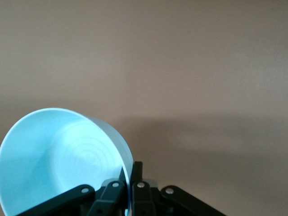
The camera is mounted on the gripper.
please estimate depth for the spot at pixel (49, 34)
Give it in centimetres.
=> around 27.9 centimetres
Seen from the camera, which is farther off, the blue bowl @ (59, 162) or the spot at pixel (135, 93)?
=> the spot at pixel (135, 93)
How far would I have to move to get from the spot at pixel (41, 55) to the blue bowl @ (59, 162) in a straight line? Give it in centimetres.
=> around 19.5 centimetres
